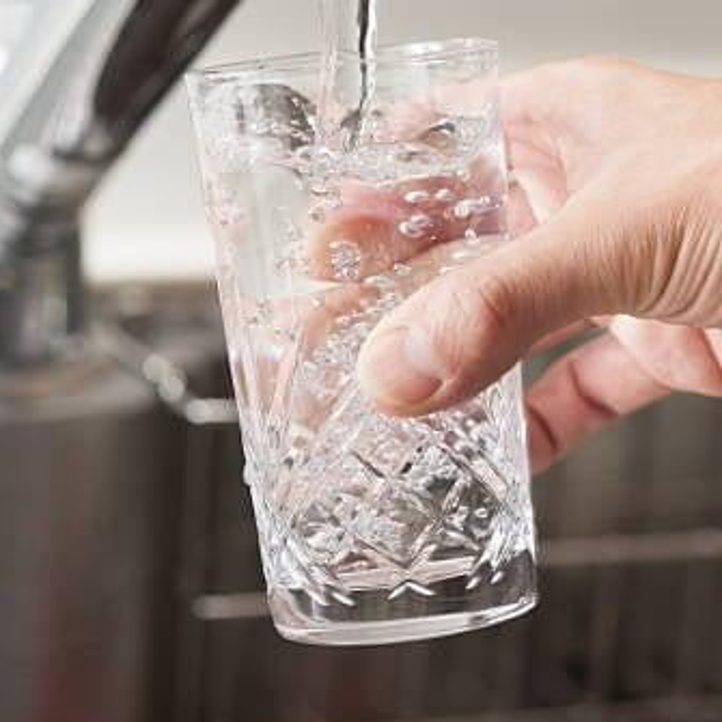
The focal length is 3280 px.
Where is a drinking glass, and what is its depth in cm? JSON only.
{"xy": [317, 311], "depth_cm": 74.0}
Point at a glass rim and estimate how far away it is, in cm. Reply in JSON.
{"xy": [384, 59], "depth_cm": 73.7}
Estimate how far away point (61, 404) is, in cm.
102.9
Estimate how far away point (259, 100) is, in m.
0.742
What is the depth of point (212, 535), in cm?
111.2
